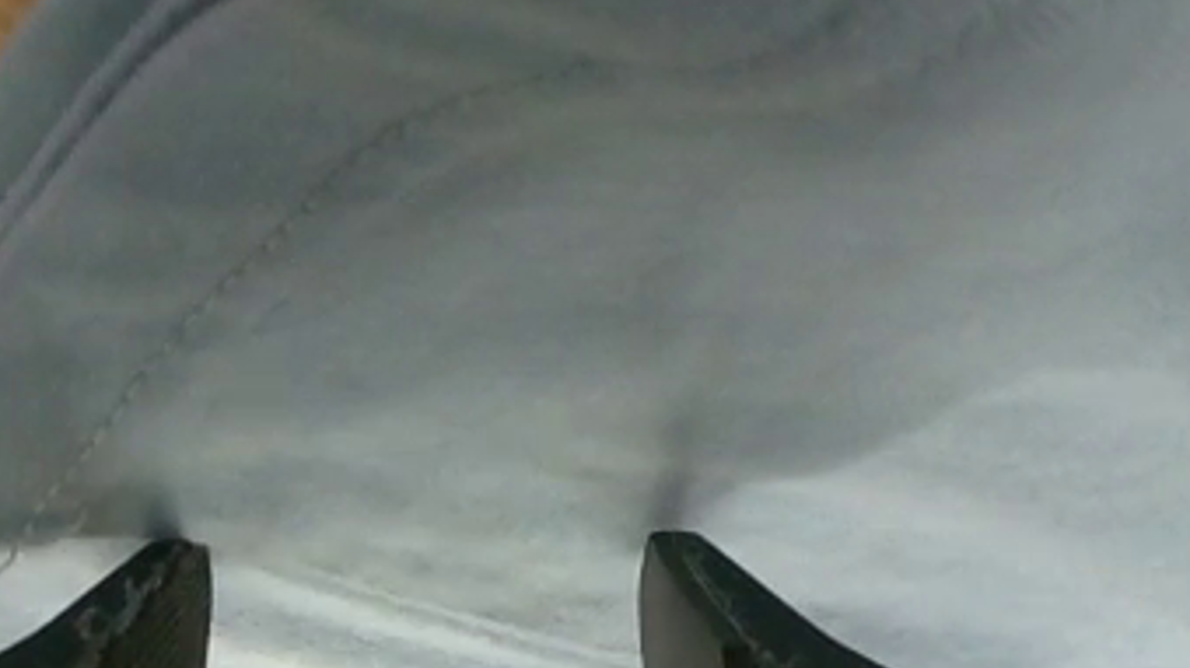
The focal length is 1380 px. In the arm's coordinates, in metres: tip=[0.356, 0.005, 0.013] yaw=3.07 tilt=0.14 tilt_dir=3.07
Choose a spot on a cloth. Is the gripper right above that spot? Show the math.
Cloth: pixel (873, 57)
Spot straight below the gripper: (428, 531)
Gap right in the picture ≈ 0.031 m
Gap up in the picture ≈ 0.065 m
Picture right, in the arm's axes = (cos(yaw), sin(yaw)) = (cos(3.07), sin(3.07)) = (-0.997, 0.072)
Picture up, in the arm's axes = (-sin(yaw), cos(yaw)) = (-0.072, -0.997)
Move = gap right × picture right + gap up × picture up = 0.031 × (-0.997, 0.072) + 0.065 × (-0.072, -0.997) = (-0.036, -0.063) m
Goal = tip + move = (0.356, 0.005) + (-0.036, -0.063) = (0.320, -0.058) m
Distance to move = √((-0.036)² + (-0.063)²) = 0.073 m
Lined up (within 0.02 m)? 0.073 ≥ 0.02, so no
